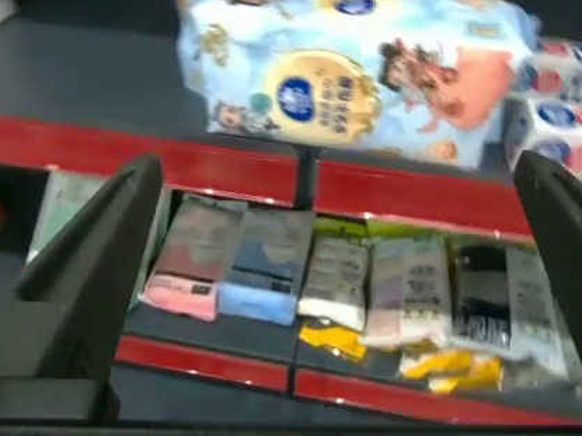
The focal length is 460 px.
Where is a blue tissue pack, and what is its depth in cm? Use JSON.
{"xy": [262, 279], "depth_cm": 71.2}
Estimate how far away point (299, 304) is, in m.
0.689
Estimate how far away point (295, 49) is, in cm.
29.3
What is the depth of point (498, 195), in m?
0.335
